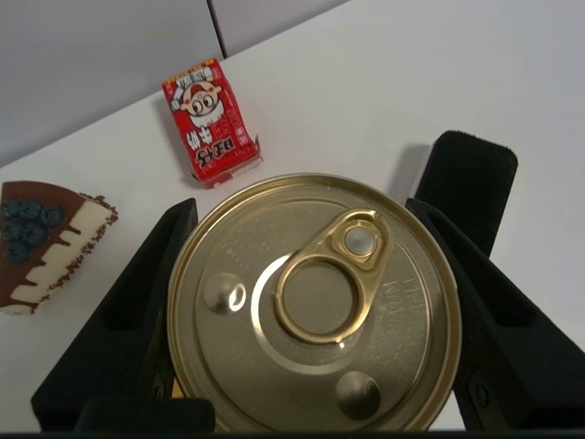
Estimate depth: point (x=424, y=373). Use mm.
Approximately 82 millimeters.
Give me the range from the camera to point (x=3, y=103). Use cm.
Approximately 27.9 centimeters.
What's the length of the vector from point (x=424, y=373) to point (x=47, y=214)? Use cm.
Approximately 26.6 centimeters.
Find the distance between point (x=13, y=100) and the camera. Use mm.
Approximately 281 millimeters.
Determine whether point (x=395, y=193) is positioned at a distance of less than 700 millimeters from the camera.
Yes.
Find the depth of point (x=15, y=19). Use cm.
Approximately 23.4 centimeters.
